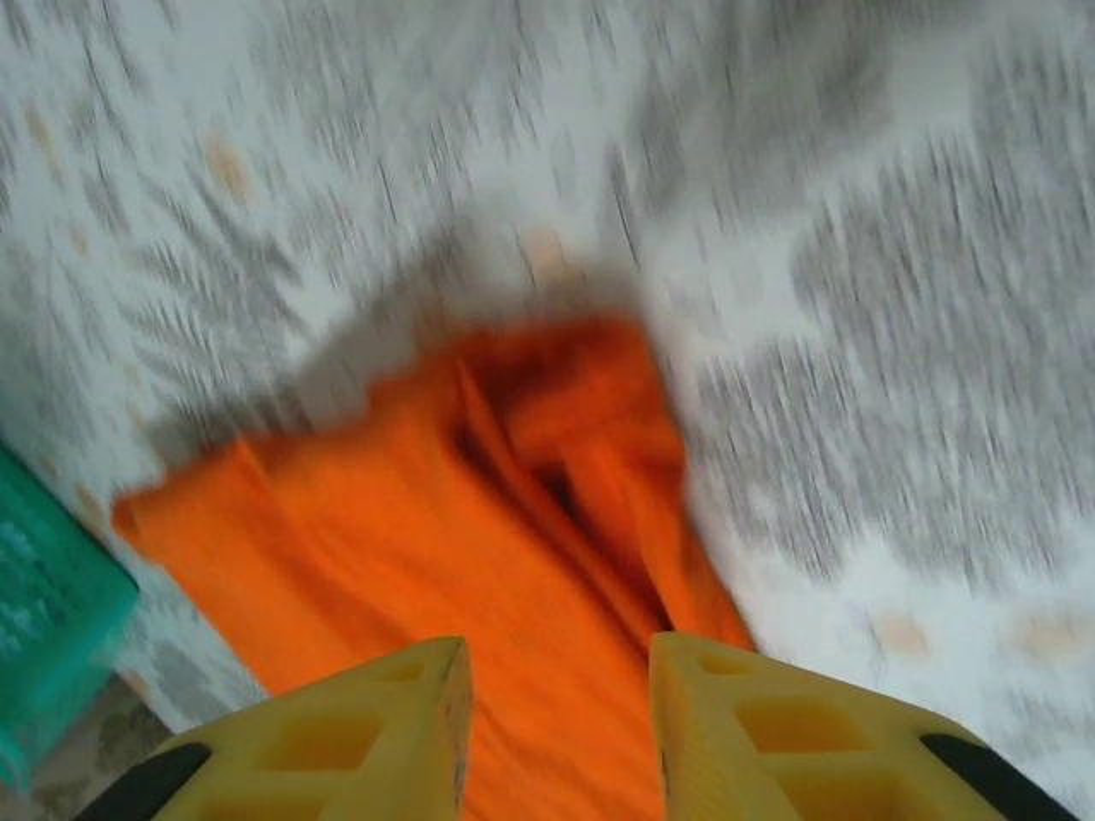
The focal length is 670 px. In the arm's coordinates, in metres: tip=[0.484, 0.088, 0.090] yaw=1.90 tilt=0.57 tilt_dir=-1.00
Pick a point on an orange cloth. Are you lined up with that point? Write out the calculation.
Orange cloth: pixel (500, 508)
Going straight down, the gripper lands at: (735, 414)
Offset right in the image ~ -0.045 m
Offset up in the image ~ -0.025 m
Image right, in the arm's axes = (cos(yaw), sin(yaw)) = (cos(1.90), sin(1.90)) = (-0.323, 0.946)
Image up, in the arm's axes = (-sin(yaw), cos(yaw)) = (-0.946, -0.323)
Move = offset right * image right + offset up * image up = -0.045 * (-0.323, 0.946) + (-0.025) * (-0.946, -0.323) = (0.038, -0.034) m
New position = tip + move = (0.484, 0.088) + (0.038, -0.034) = (0.522, 0.054) m
Distance to move = sqrt(0.038**2 + (-0.034)**2) = 0.051 m
Lined up (within 0.02 m)? 0.051 >= 0.02, so no
